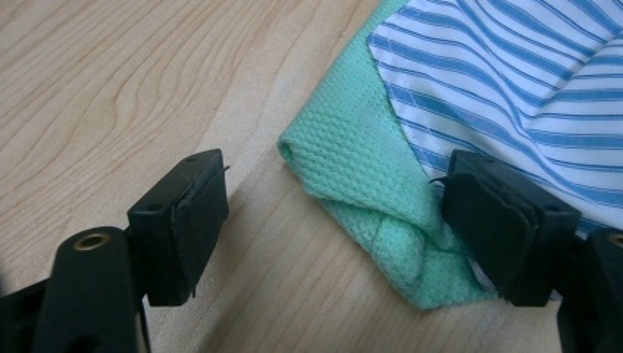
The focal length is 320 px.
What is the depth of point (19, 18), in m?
0.14
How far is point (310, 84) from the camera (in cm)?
12.6
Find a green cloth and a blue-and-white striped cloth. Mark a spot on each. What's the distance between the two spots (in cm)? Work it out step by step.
Green cloth: at (347, 153), depth: about 10.0 cm
Blue-and-white striped cloth: at (500, 69), depth: about 10.7 cm
Gap across the image: about 6.0 cm
Depth gap = 10.7 - 10.0 = 0.7 cm
Distance = sqrt(gap across the image^2 + depth gap^2) = sqrt(6.0^2 + 0.7^2) = 6.0 cm
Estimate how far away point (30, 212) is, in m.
0.10
